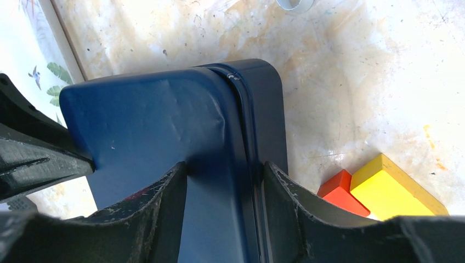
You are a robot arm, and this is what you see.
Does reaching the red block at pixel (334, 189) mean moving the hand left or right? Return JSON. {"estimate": "right"}
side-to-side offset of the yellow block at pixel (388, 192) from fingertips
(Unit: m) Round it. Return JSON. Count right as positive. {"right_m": 0.09}
